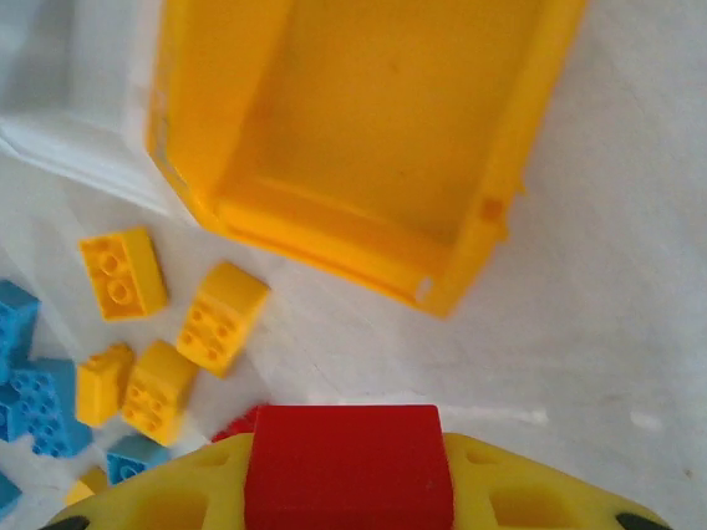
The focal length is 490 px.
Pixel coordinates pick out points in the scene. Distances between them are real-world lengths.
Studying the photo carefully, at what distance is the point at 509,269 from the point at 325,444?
168 mm

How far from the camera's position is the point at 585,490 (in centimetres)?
6.8

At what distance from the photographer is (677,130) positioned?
0.191 m

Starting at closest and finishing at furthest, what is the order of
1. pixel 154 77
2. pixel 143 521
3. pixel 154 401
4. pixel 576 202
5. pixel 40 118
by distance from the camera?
1. pixel 143 521
2. pixel 154 77
3. pixel 576 202
4. pixel 40 118
5. pixel 154 401

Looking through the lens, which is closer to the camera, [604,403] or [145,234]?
[604,403]

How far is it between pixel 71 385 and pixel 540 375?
287mm

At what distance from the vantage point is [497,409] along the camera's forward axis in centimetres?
24.0

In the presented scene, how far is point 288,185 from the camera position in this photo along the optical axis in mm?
235

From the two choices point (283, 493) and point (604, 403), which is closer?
point (283, 493)

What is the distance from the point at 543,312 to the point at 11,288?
1.052 feet

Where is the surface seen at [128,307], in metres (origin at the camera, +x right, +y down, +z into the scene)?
(-0.124, 0.024, 0.265)

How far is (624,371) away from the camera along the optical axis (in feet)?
0.717

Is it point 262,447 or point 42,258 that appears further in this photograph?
point 42,258

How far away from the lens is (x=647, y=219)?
0.201 meters

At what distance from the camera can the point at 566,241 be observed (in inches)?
8.35

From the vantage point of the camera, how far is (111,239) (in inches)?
10.01

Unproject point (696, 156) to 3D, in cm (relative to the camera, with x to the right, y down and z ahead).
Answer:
(13.2, -4.2, 19.1)

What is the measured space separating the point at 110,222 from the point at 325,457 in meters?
0.254

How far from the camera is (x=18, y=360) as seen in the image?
31.7cm

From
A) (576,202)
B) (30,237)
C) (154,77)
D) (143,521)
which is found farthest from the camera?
(30,237)

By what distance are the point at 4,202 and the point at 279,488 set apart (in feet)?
1.040

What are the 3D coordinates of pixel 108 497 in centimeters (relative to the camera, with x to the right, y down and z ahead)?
(-3.5, 3.3, 6.7)

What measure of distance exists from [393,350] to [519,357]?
0.060 m
